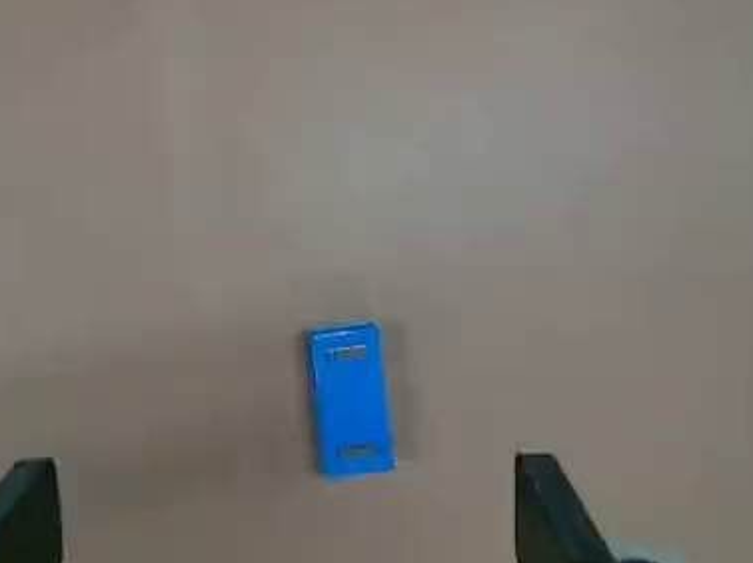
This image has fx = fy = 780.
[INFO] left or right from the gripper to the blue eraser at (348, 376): right
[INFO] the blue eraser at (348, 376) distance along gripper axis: 40.1cm
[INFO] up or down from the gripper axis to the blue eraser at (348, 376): down
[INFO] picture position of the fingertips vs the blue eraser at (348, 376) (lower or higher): lower
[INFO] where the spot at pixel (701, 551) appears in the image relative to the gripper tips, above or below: below
